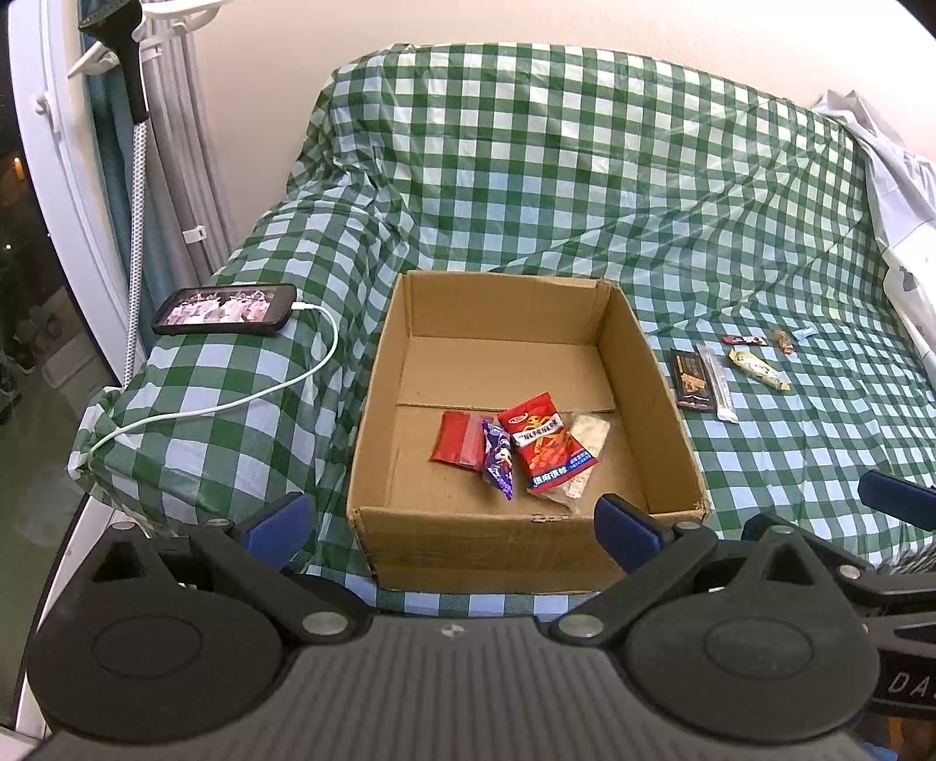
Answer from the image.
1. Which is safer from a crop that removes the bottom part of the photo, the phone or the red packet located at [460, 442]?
the phone
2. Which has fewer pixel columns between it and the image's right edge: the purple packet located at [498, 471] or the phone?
the purple packet
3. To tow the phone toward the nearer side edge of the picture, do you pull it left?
yes
